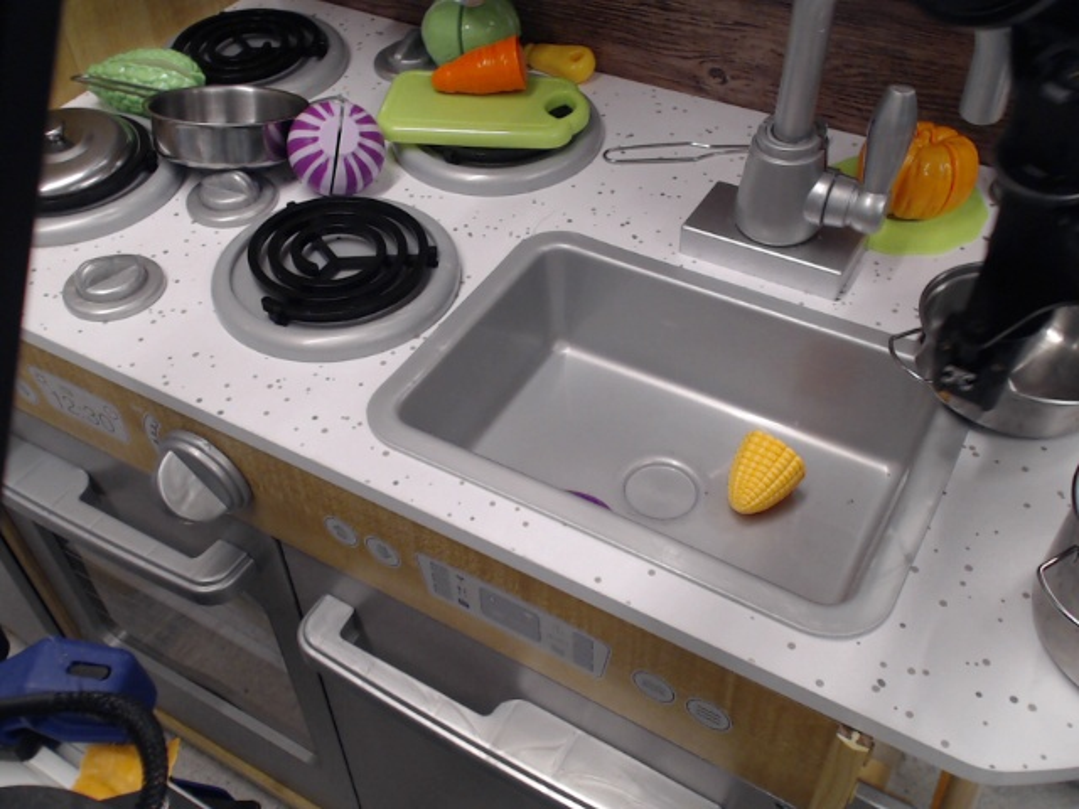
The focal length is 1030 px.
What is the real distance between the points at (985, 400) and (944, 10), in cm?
20.5
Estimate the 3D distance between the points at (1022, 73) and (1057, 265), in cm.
7.3
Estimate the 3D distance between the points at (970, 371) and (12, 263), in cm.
34.3
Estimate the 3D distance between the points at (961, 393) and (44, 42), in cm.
38.8
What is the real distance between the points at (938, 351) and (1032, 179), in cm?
7.7
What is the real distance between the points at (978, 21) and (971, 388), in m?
0.211
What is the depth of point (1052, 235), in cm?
36.1
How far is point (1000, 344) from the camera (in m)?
0.387
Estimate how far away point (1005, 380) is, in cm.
39.8
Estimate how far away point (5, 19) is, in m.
0.117
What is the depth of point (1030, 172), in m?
0.352
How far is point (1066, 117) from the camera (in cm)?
32.6
